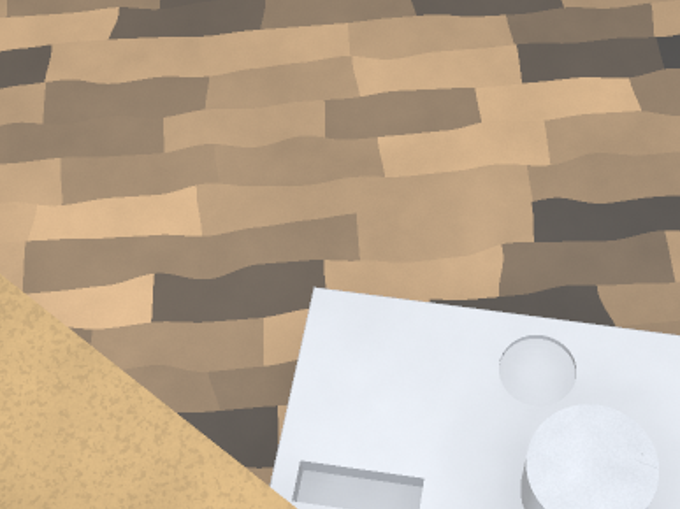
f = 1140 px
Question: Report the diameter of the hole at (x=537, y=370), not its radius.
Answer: Roughly 1.2 inches.

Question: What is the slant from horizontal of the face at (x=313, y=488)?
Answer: Roughly 0°.

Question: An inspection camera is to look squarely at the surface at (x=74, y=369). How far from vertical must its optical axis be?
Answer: Roughly 0°.

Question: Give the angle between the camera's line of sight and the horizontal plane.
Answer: Roughly 60°.

